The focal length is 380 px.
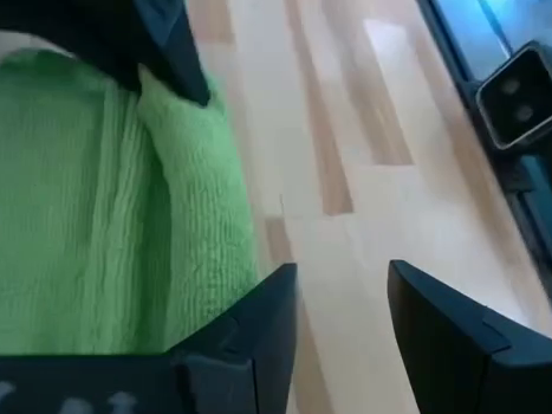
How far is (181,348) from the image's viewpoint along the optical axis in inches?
2.41

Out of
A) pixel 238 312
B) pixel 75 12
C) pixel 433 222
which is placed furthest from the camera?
pixel 433 222

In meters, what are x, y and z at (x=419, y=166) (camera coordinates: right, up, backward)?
(0.082, 0.023, -0.214)

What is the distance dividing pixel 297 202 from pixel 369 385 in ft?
0.277

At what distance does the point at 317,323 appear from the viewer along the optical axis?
0.157 metres

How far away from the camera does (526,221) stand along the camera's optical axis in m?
0.217

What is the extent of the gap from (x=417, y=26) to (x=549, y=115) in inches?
4.84

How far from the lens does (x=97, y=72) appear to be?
168 millimetres

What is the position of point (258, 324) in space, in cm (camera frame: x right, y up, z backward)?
(-0.3, -2.1, -6.9)

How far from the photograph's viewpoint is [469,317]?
0.220 feet

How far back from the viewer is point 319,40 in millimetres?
239

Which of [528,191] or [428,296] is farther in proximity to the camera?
[528,191]

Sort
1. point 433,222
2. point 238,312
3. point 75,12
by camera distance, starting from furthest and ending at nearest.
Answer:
point 433,222 → point 75,12 → point 238,312

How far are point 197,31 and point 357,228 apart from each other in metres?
0.138

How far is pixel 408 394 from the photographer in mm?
153

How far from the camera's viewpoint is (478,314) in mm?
68

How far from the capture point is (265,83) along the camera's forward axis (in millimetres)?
210

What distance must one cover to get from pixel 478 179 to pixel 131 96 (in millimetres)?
193

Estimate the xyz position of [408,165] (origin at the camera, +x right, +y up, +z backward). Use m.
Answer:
(0.075, 0.024, -0.212)

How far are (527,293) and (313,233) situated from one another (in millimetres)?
123

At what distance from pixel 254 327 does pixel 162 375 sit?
3.3 centimetres

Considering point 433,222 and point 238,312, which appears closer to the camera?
point 238,312

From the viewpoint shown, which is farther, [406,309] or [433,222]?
[433,222]
